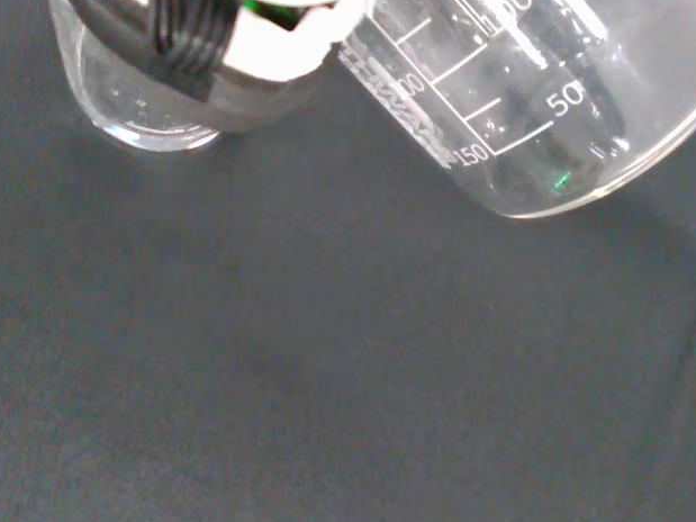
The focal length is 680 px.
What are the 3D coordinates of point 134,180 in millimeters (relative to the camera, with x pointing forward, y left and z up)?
(252, 78, 29)

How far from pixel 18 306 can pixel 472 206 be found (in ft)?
0.586

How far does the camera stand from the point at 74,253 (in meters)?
0.243

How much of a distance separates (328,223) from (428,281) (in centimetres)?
4.8

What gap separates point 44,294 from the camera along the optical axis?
0.781ft

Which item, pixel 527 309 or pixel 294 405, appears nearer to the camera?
pixel 294 405

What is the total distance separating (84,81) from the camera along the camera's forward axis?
232 millimetres

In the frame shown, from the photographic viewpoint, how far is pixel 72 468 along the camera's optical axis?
233 mm

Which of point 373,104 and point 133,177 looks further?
point 373,104

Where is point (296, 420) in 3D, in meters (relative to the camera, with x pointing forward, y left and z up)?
(0.258, 0.019, -0.060)

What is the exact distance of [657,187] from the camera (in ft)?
1.060

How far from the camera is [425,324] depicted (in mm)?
279

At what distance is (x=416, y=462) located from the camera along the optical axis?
0.269m

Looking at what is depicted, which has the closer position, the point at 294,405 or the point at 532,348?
the point at 294,405

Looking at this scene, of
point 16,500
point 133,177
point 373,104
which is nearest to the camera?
point 16,500

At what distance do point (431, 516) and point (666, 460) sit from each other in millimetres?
114

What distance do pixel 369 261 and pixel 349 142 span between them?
1.95 inches

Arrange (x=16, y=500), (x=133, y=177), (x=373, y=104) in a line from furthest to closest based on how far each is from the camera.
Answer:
(x=373, y=104) > (x=133, y=177) > (x=16, y=500)

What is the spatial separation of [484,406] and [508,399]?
0.46 inches

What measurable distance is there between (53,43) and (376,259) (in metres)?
0.143

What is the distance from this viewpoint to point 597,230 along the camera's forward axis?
31.0 centimetres

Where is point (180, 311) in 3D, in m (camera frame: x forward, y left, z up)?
(0.251, 0.061, -0.018)

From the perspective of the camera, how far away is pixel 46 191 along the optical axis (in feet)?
0.797
